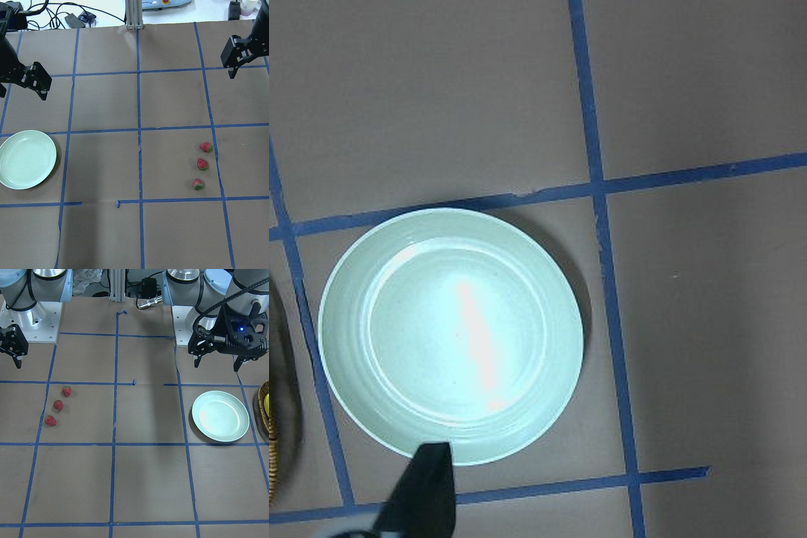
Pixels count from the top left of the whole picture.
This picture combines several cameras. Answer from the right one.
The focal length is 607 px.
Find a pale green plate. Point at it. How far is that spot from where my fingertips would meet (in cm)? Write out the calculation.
Where the fingertips would meet: at (634, 455), depth ≈ 15.9 cm
Pale green plate: at (452, 332), depth ≈ 46.8 cm
Ahead = object depth - fingertip depth = 46.8 - 15.9 = 30.9 cm
Right of the fingertips ≈ -11.8 cm
Down from the fingertips ≈ -2.0 cm
Distance = √(ahead² + right² + down²) = √(30.9² + (-11.8)² + (-2.0)²) = 33.1 cm
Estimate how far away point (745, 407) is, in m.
0.483
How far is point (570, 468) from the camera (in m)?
0.497
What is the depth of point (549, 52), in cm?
42.8
